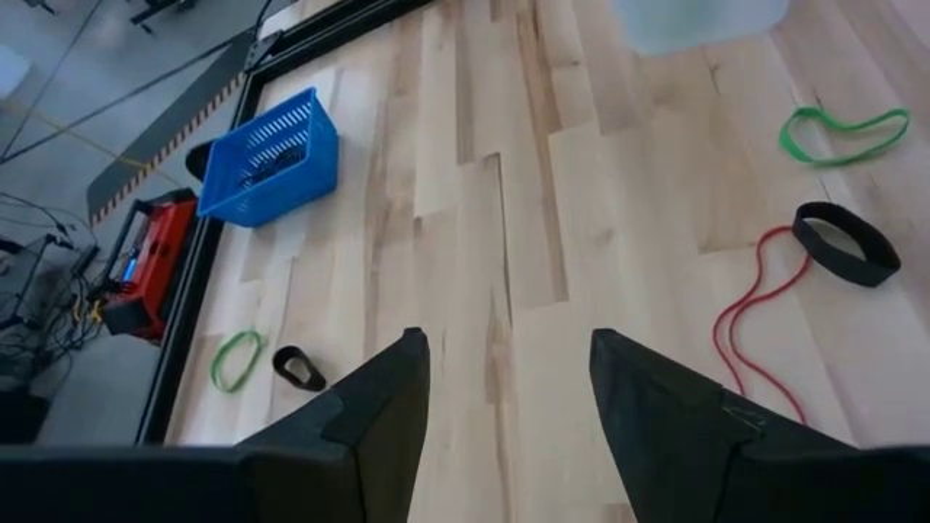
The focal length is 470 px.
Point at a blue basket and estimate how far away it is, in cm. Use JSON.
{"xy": [253, 191], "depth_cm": 47.0}
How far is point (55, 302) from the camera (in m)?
2.528
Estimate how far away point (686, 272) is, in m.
0.301
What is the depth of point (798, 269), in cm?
27.3
